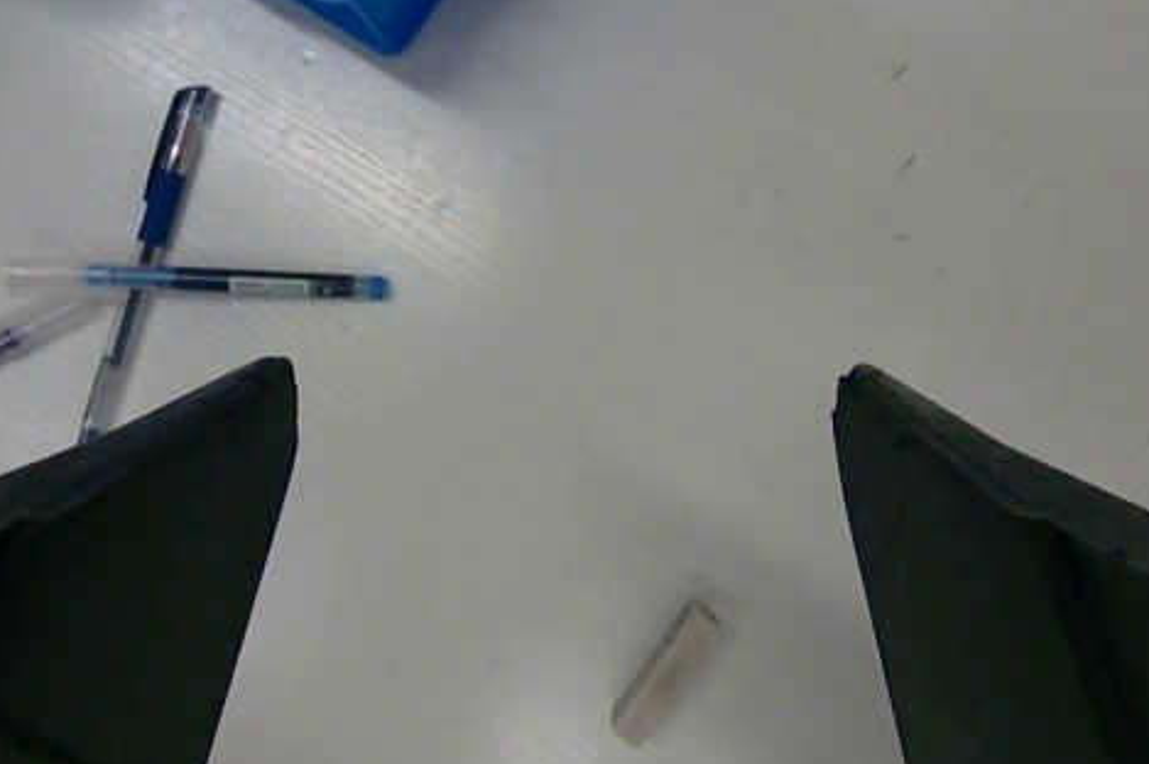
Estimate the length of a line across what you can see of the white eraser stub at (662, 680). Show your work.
Actual size ≈ 5.9 cm
Edges: (621, 739), (714, 609)
Size in the image = √((714 − 621)² + (739 − 609)²) = 160 px
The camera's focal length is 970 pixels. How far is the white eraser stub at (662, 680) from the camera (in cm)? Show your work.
Distance = focal length × actual size ÷ size in the image = 970 × 5.9 ÷ 160 = 35.8 cm
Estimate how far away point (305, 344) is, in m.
0.38
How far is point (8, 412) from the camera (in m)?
0.37
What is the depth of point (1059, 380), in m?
0.38
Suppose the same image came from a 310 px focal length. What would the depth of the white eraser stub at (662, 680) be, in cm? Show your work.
Distance = focal length × actual size ÷ size in the image = 310 × 5.9 ÷ 160 = 11.4 cm
